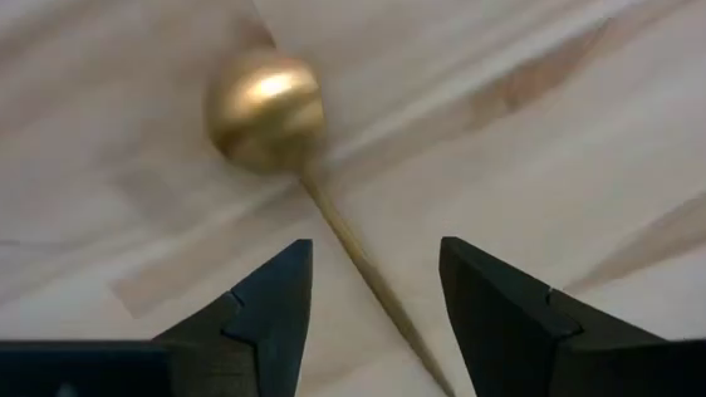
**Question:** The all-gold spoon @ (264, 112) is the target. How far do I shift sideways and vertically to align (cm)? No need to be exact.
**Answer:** 4 centimetres to the left, then 3 centimetres up.

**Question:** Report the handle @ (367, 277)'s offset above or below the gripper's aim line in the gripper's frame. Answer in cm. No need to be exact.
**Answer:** 4 centimetres down.

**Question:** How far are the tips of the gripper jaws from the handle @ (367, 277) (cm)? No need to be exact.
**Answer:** 7 centimetres.

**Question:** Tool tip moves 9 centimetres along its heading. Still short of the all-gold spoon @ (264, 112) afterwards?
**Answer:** No.

